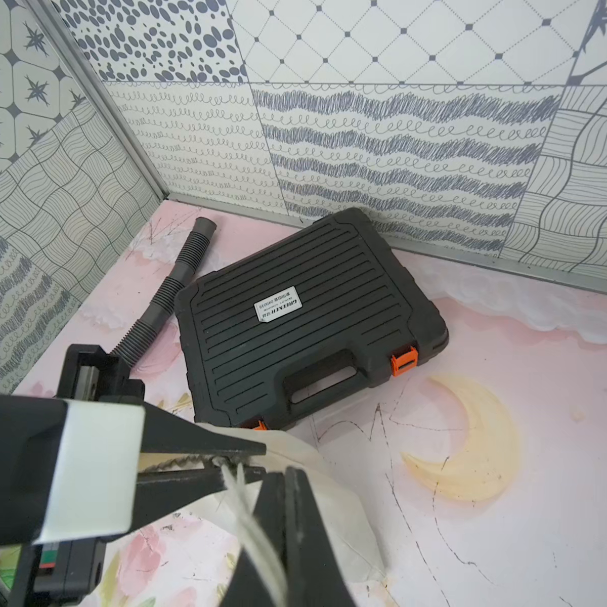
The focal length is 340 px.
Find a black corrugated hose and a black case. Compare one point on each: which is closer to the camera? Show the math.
Black corrugated hose: at (142, 334), depth ~ 62.3 cm
Black case: at (364, 314), depth ~ 48.6 cm
Comparison: 48.6 < 62.3
Answer: black case
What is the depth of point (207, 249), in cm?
73.1
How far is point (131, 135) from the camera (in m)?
0.804
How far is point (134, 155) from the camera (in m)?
0.837
